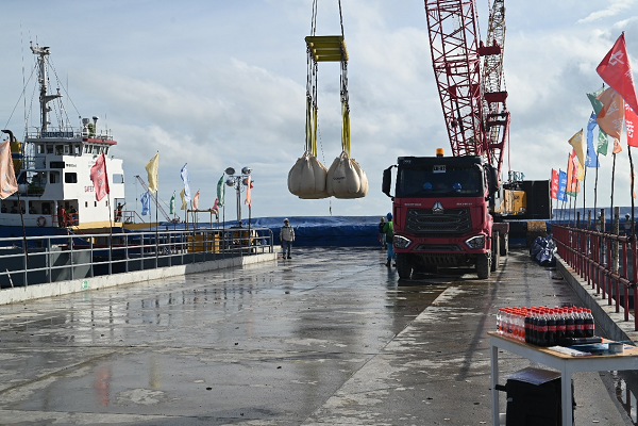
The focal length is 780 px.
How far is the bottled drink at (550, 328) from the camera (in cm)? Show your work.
Endpoints: (550, 312), (552, 345)
Real size ≈ 22.6 cm
Size in pixels = √((552 - 550)² + (345 - 312)²) = 33 px
Distance from the camera = focal length · real size / size in pixels = 780 · 22.6 / 33 = 534.2 cm
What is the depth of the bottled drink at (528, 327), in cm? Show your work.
Endpoints: (528, 310), (527, 342)
Real size ≈ 22.5 cm
Size in pixels = √((528 - 527)² + (342 - 310)²) = 32 px
Distance from the camera = focal length · real size / size in pixels = 780 · 22.5 / 32 = 548.4 cm
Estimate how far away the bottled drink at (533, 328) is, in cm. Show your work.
Endpoints: (533, 310), (531, 343)
Real size ≈ 22.7 cm
Size in pixels = √((533 - 531)² + (343 - 310)²) = 33 px
Distance from the camera = focal length · real size / size in pixels = 780 · 22.7 / 33 = 536.5 cm
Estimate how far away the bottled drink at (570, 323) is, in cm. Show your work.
Endpoints: (570, 308), (570, 337)
Real size ≈ 20.1 cm
Size in pixels = 337 - 308 = 29 px
Distance from the camera = focal length · real size / size in pixels = 780 · 20.1 / 29 = 540.6 cm
